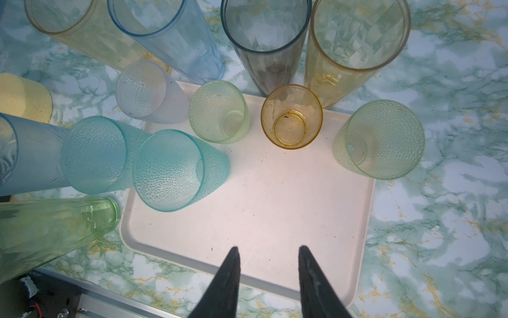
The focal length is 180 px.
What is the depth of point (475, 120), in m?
0.27
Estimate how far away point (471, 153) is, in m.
0.27
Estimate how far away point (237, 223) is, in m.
0.29
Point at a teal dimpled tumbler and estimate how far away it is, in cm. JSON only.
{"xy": [171, 171], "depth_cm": 18.4}
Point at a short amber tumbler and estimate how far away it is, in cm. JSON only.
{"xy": [291, 116], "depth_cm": 28.5}
